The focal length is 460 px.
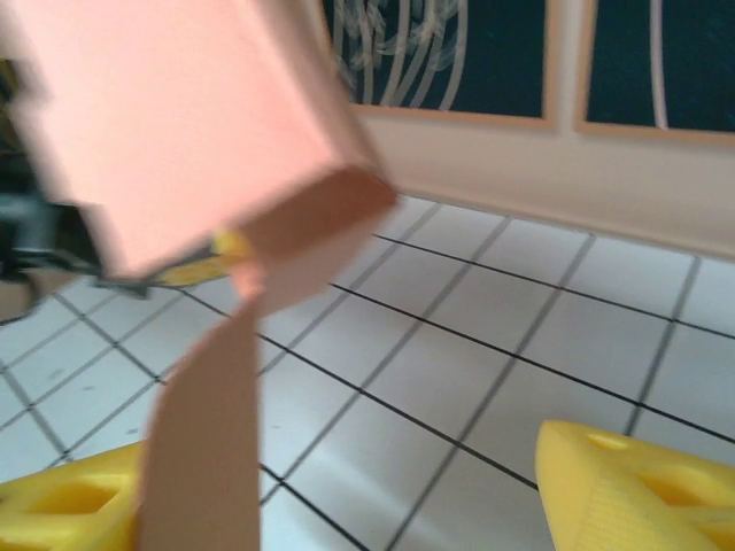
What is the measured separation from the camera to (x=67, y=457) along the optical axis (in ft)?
1.362

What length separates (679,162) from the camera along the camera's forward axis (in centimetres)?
43.9

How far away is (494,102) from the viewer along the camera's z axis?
1.725 feet

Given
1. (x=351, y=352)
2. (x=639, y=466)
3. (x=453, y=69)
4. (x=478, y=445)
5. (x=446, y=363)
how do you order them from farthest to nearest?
(x=453, y=69) > (x=351, y=352) > (x=446, y=363) > (x=478, y=445) > (x=639, y=466)

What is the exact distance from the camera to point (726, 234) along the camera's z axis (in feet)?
1.468

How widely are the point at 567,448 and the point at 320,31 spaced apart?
0.673 metres

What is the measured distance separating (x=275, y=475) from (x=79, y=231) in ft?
0.805

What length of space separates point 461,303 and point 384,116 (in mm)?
322

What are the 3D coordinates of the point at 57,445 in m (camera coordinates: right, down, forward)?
(-0.295, 0.158, 0.428)

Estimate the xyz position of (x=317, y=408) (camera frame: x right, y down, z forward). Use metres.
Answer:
(-0.044, 0.113, 0.402)

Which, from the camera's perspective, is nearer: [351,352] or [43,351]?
[351,352]

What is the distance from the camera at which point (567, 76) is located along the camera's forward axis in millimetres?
458

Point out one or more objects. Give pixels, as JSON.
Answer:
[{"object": "box", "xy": [194, 126]}]

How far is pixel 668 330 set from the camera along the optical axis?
38.9 cm

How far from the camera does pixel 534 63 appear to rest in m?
0.471

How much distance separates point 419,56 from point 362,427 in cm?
43.9

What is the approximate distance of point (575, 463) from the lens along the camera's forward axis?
0.076 metres

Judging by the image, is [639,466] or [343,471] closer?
[639,466]
